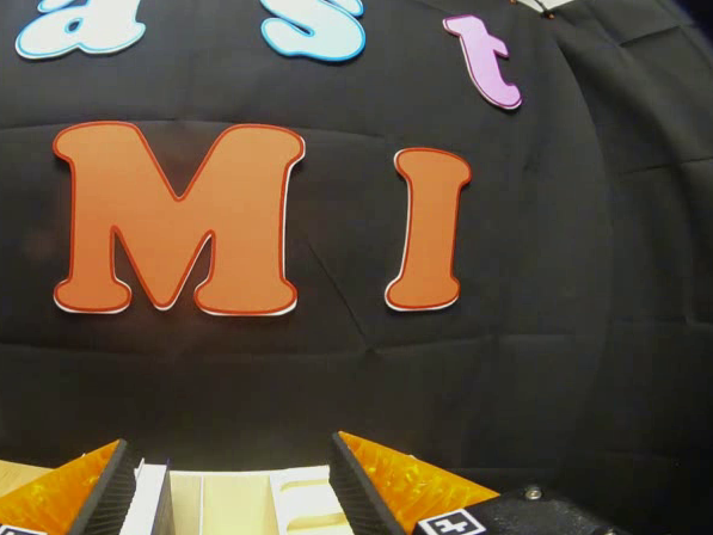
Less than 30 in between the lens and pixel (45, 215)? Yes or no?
Yes
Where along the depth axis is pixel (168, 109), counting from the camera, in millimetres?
477 mm
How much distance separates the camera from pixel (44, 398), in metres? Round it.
0.44 m
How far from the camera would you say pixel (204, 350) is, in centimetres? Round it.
53 cm
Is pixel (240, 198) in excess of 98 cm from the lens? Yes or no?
No
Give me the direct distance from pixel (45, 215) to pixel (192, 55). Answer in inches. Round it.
15 in
